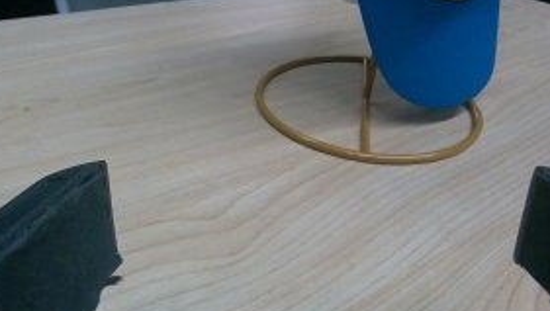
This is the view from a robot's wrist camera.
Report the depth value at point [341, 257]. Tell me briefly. Judging by eye, point [341, 257] is 18.6 cm from the camera.
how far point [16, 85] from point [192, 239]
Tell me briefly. Straight-line distance, point [16, 85] to point [192, 239]: 21.1 cm.
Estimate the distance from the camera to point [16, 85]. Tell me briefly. The depth of point [16, 85] is 30.9 cm.
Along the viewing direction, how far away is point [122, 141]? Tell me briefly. The z-distance from the camera to point [122, 141] is 25.3 cm.
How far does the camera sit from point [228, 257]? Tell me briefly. Looking through the camera, point [228, 257] is about 18.3 cm away.
